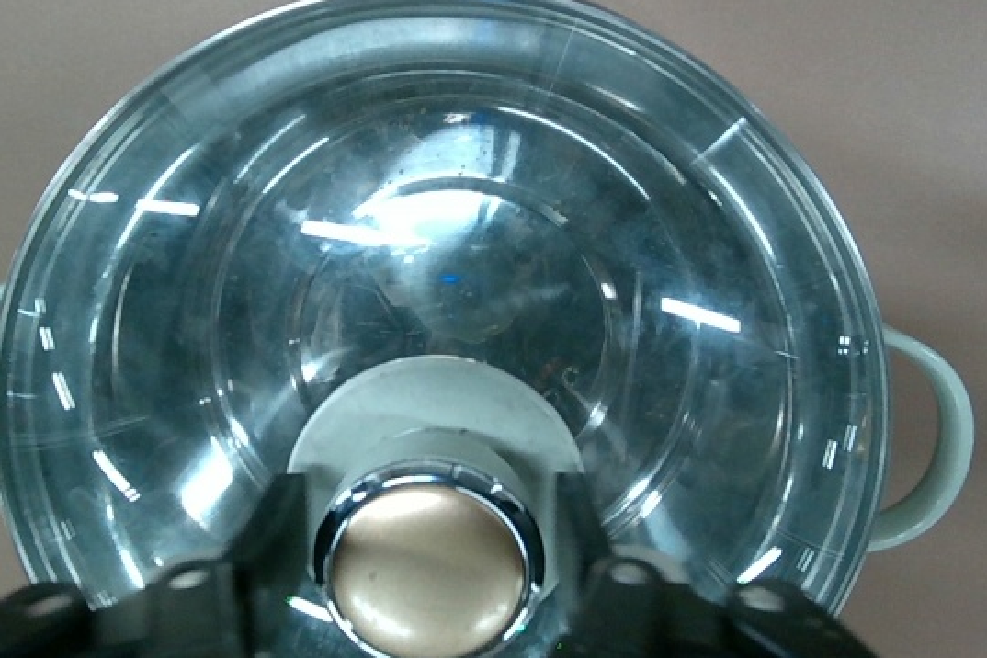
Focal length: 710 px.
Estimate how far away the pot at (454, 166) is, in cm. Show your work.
True size ≈ 21.1 cm
Edge pixels: (10, 271), (867, 275)
Apparent size = √((867 − 10)² + (275 − 271)²) = 857 px
Depth = focal length × true size ÷ apparent size = 710 × 21.1 ÷ 857 = 17.5 cm
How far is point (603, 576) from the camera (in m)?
0.114
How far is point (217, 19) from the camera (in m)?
0.305
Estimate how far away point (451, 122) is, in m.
0.187
